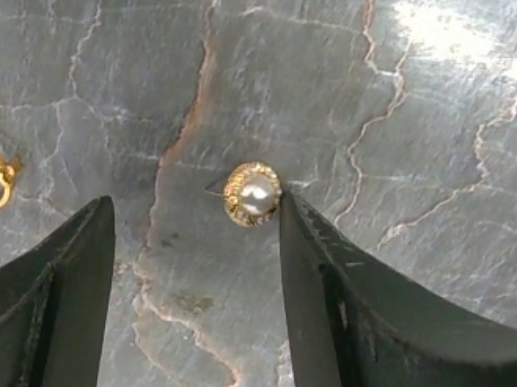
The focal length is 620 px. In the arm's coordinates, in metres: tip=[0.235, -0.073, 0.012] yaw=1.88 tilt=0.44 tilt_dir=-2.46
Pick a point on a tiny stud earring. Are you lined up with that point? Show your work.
Tiny stud earring: pixel (253, 184)
Where the gripper would land: (199, 199)
Gap right in the picture ≈ 0.013 m
Gap up in the picture ≈ 0.005 m
Picture right, in the arm's axes = (cos(yaw), sin(yaw)) = (cos(1.88), sin(1.88)) = (-0.304, 0.953)
Picture up, in the arm's axes = (-sin(yaw), cos(yaw)) = (-0.953, -0.304)
Move = gap right × picture right + gap up × picture up = 0.013 × (-0.304, 0.953) + 0.005 × (-0.953, -0.304) = (-0.009, 0.011) m
New position = tip + move = (0.235, -0.073) + (-0.009, 0.011) = (0.226, -0.062) m
Distance to move = √((-0.009)² + 0.011²) = 0.014 m
Lined up (within 0.02 m)? 0.014 < 0.02, so yes
